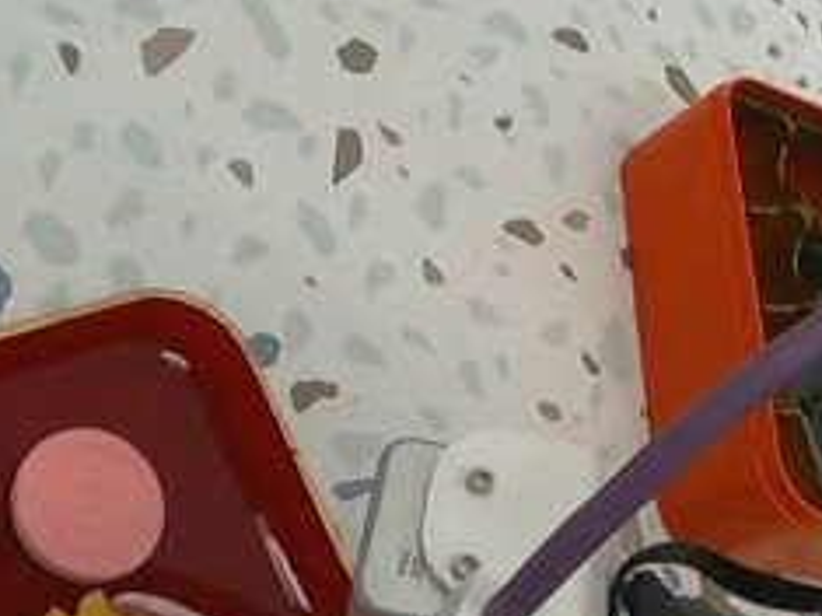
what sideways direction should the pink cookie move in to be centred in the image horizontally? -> right
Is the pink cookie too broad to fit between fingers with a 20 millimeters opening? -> yes
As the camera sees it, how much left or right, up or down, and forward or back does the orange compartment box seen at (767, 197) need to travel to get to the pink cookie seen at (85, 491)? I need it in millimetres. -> left: 238 millimeters, down: 107 millimeters and back: 158 millimeters
